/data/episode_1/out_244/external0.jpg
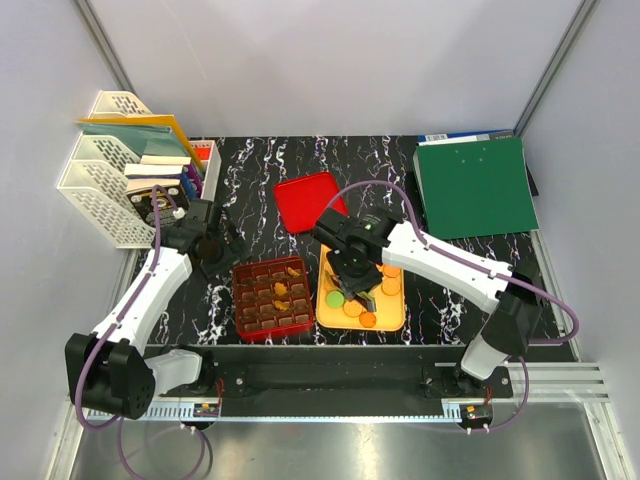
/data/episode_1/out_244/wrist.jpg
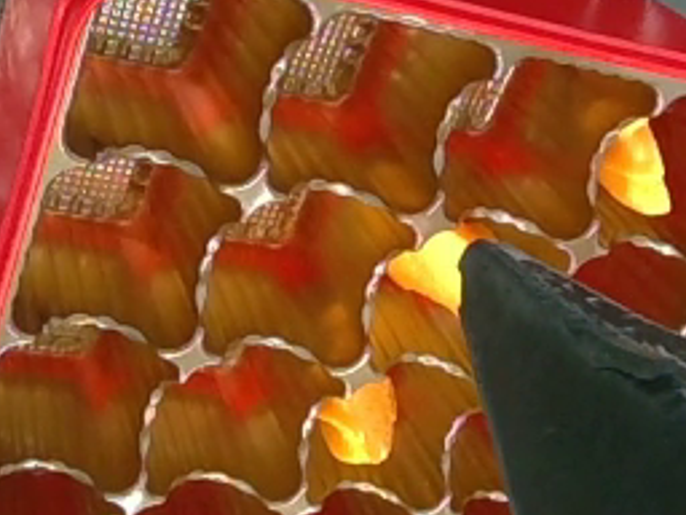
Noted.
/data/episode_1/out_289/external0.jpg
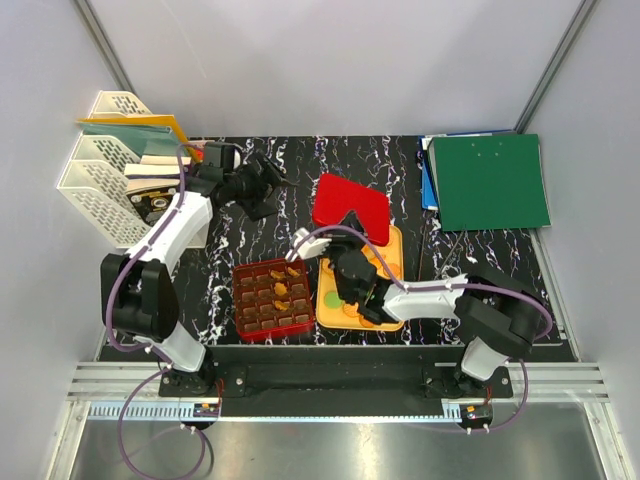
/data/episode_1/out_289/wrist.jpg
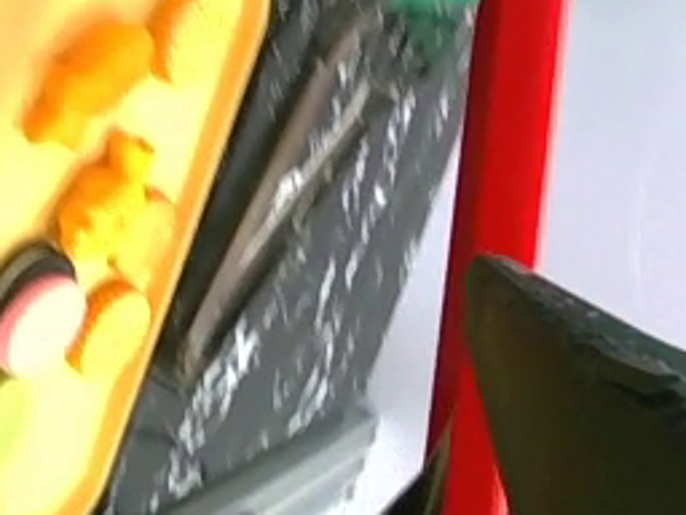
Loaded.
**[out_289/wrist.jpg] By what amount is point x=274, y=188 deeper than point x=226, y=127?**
8.8 centimetres

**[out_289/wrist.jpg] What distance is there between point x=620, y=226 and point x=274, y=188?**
36.8 centimetres

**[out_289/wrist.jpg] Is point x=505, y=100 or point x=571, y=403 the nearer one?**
Point x=571, y=403

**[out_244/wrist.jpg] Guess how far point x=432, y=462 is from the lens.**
29.5 centimetres

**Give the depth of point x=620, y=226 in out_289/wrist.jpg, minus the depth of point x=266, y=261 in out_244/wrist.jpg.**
57.1 centimetres

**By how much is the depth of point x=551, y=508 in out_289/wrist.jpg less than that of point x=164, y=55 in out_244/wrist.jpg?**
11.7 centimetres

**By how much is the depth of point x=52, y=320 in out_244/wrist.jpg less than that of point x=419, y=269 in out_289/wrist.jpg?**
65.7 centimetres

